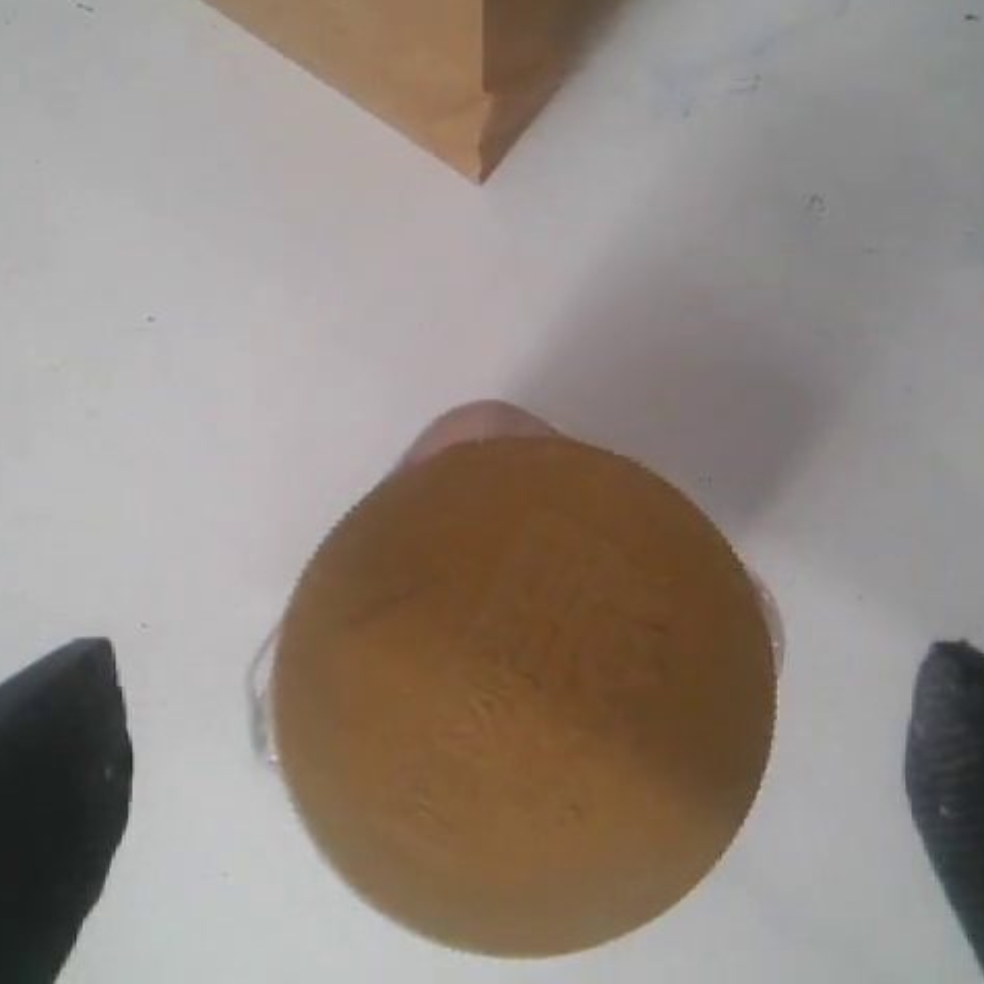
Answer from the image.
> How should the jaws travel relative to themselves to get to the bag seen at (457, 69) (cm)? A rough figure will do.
left: 2 cm, then up: 7 cm, then forward: 21 cm
